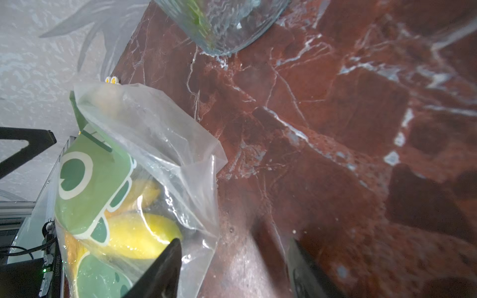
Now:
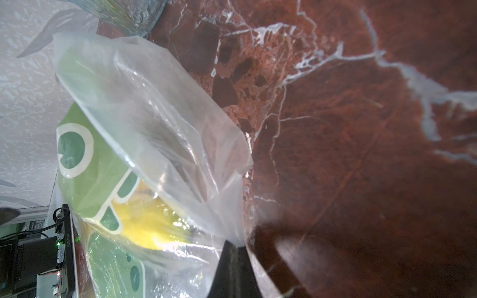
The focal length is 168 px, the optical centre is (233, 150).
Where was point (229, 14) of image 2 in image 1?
[437, 76]
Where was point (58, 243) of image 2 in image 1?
[44, 270]
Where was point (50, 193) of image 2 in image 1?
[40, 188]
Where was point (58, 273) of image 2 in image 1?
out of view
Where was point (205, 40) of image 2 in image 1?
[367, 100]
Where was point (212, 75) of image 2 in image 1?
[387, 162]
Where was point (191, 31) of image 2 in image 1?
[330, 76]
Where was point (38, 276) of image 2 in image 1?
out of view
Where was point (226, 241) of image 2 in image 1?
moved
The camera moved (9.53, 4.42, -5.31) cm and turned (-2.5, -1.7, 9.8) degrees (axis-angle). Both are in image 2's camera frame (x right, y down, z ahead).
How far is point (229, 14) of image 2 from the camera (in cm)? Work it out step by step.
Same point in image 1: (437, 76)
Lens distortion: small, but non-square pixels can throw off triangulation
Depth by eye ≈ 12.8 cm
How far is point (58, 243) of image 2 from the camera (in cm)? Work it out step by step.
Same point in image 1: (44, 270)
Lens distortion: small, but non-square pixels can throw off triangulation
Depth by eye ≈ 37.1 cm
